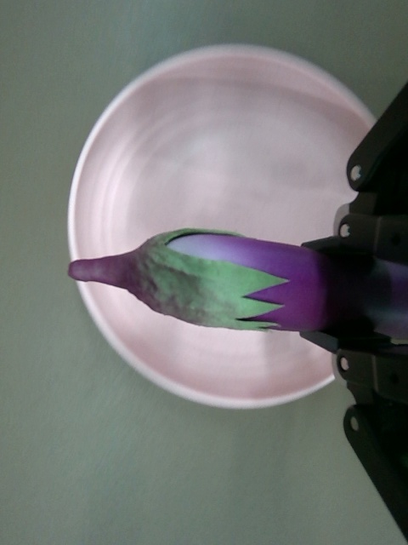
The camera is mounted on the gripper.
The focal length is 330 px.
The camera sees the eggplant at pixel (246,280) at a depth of 4 inches.
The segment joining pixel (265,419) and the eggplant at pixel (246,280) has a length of 6 inches.
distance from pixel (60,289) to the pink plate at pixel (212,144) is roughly 5 inches
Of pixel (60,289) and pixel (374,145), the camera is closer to pixel (374,145).
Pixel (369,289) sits 5 inches from the camera.
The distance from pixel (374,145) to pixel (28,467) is 9 inches.
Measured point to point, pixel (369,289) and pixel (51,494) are 8 inches apart.
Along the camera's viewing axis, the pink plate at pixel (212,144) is 8 inches out.
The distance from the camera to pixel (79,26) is 8 inches.
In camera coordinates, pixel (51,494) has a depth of 7 inches.
